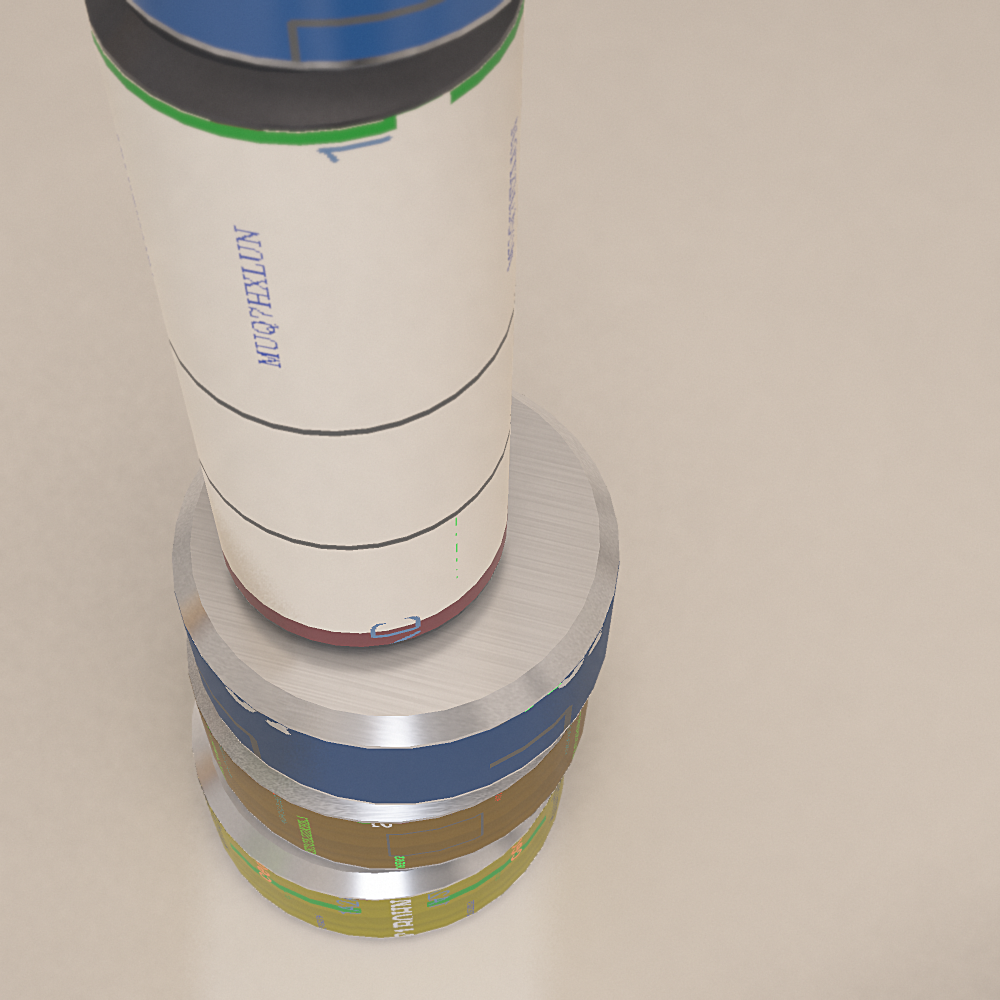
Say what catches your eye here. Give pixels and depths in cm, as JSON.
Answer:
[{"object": "can", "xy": [336, 311], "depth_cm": 20.8}]

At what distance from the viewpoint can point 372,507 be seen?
24.8 centimetres

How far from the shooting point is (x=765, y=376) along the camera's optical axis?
458 millimetres

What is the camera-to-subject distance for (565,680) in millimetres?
295

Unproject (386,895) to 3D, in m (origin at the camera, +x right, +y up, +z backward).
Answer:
(-0.024, -0.084, -0.342)

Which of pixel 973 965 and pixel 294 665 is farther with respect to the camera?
pixel 973 965

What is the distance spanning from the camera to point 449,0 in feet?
0.56

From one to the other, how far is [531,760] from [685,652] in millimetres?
106

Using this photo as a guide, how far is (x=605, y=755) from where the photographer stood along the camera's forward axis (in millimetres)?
394

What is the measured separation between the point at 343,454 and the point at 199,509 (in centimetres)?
8.0

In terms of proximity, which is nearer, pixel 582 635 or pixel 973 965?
pixel 582 635

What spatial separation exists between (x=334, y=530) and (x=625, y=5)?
34.1 centimetres

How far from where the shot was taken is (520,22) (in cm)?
19.5

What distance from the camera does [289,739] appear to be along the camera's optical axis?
0.959ft

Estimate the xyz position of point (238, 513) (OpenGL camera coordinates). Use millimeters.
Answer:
(-42, -2, -261)

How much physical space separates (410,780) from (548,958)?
0.09 meters

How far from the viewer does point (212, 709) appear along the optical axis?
32.5cm

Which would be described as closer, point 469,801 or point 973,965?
point 469,801
